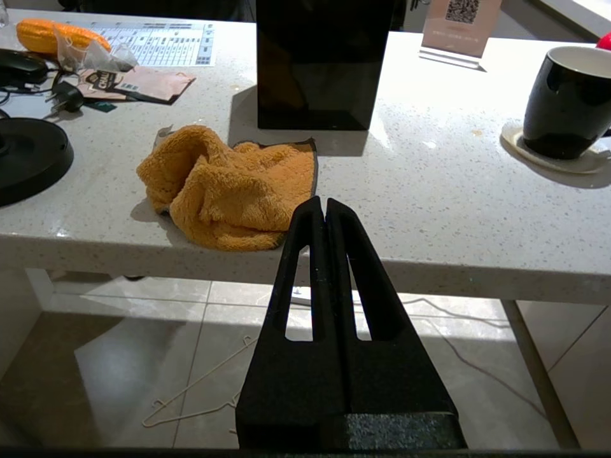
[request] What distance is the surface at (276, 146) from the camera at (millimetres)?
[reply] approximately 424 millimeters
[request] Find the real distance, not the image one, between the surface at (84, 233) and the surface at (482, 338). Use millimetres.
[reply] approximately 1322 millimeters
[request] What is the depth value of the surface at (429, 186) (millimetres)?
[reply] approximately 413 millimeters
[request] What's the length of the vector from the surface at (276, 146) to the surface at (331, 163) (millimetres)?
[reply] approximately 60 millimeters
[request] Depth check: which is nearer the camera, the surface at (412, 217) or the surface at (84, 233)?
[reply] the surface at (84, 233)
